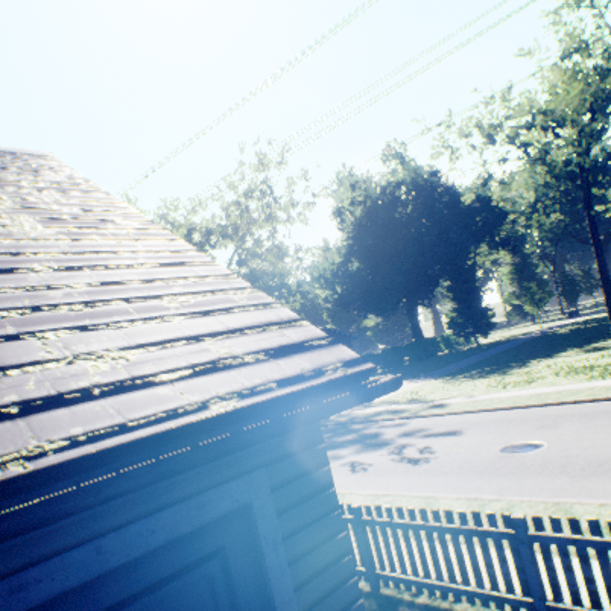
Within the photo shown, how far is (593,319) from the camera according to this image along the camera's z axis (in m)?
57.5

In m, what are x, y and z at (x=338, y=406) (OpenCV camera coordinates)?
(0.22, 0.69, 3.24)

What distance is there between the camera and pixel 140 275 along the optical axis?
4346mm

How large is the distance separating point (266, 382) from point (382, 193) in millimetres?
51531

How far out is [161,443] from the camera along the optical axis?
2.57 meters

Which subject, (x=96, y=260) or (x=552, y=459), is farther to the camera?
(x=552, y=459)

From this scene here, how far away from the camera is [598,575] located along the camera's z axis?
241 inches

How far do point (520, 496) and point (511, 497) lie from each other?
0.41 metres

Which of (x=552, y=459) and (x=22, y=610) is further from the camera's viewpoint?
(x=552, y=459)

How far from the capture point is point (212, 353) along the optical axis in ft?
11.2

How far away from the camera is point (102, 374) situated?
2.84 m

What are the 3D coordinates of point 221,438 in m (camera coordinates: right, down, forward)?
(-0.45, 0.71, 2.54)

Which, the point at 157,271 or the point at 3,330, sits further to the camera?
the point at 157,271

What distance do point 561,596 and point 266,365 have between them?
15.3 ft

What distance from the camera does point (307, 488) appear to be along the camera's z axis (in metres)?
3.44

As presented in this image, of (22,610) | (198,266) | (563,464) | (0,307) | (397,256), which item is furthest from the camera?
(397,256)

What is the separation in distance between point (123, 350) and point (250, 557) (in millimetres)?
1559

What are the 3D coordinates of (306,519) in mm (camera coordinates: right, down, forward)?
(2, 1509, 3359)

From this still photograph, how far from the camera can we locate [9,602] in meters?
2.10

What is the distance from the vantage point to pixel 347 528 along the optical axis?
7.55 m

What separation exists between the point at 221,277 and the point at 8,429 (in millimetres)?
2780

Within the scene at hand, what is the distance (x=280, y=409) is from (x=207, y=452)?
0.83 m

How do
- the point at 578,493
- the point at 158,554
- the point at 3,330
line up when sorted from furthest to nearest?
the point at 578,493 > the point at 3,330 > the point at 158,554
